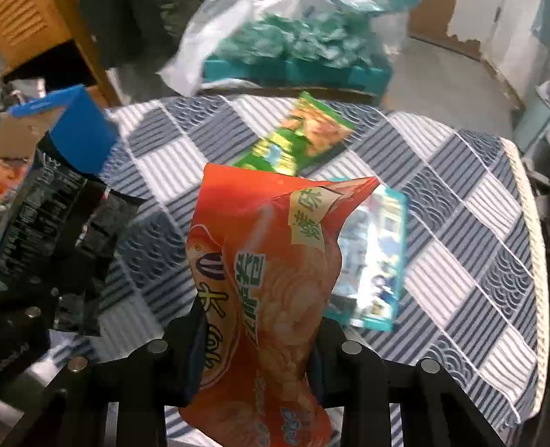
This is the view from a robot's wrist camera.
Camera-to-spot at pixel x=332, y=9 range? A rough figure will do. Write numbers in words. Thirteen inches
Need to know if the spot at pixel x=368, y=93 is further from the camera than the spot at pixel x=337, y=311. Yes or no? Yes
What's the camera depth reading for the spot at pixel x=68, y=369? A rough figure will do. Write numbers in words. Two inches
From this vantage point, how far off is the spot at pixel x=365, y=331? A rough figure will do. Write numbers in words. Nine inches
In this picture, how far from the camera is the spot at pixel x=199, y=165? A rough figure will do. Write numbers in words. Twelve inches
